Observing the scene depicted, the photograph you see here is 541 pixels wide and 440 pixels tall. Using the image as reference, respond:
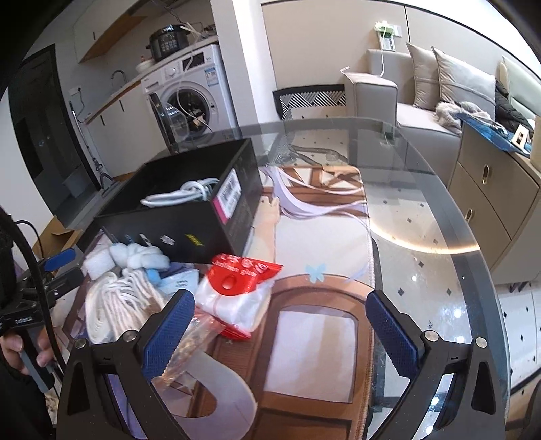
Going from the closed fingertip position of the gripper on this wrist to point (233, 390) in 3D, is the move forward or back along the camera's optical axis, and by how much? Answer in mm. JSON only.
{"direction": "back", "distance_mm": 21}

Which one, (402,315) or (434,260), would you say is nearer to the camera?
(402,315)

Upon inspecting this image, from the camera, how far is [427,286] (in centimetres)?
13.7

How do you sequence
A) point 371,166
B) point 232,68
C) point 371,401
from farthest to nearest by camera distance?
point 232,68, point 371,166, point 371,401

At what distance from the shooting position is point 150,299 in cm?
13.2

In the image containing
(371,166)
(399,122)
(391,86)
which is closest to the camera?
(371,166)

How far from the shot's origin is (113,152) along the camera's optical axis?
1.46 metres

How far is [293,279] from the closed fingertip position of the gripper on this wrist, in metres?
0.04

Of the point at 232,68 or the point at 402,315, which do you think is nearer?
the point at 402,315

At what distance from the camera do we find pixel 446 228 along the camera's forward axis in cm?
17.3

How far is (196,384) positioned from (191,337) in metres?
0.04

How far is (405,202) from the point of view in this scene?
0.686ft

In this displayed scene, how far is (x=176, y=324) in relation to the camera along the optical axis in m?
0.08

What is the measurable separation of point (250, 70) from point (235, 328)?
4.022 feet

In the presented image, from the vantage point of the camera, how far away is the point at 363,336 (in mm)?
122

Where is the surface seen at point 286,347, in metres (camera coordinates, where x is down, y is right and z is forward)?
(0.078, 0.004, 0.127)

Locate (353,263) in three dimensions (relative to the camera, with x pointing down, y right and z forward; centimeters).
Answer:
(2.5, 6.1, 16.6)

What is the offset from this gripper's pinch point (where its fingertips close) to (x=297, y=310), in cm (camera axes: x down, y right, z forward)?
(2.0, 1.1, 1.7)

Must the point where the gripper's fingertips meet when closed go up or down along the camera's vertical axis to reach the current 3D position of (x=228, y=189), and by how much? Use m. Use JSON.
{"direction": "up", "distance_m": 0.073}

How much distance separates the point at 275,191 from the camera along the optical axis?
0.843 ft

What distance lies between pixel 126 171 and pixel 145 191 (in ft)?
6.72

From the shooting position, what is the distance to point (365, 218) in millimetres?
199

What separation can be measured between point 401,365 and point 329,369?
63mm

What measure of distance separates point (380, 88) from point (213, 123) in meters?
0.93

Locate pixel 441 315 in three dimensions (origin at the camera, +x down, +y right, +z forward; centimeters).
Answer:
(6.4, 12.7, 11.8)

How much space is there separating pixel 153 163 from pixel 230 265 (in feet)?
0.68

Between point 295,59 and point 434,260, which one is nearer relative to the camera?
point 434,260
